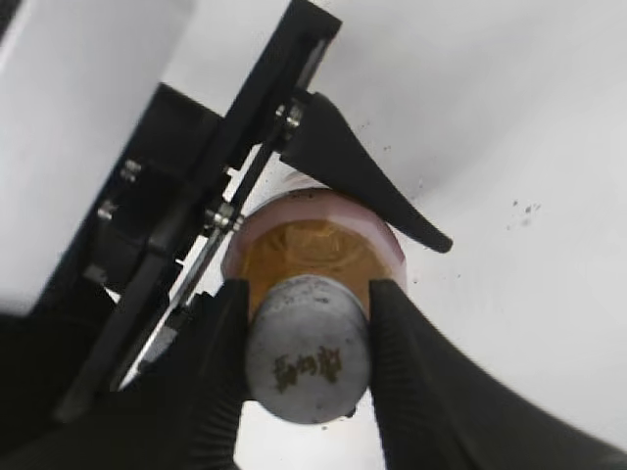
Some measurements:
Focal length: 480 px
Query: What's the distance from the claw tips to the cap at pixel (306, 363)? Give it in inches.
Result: approximately 0.8in
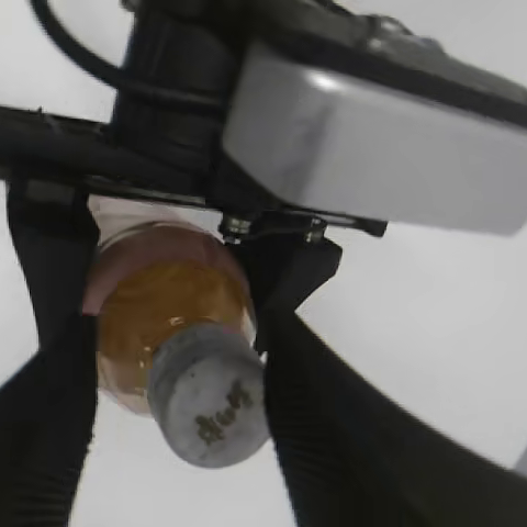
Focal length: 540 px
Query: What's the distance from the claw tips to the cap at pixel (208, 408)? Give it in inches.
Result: approximately 0.5in
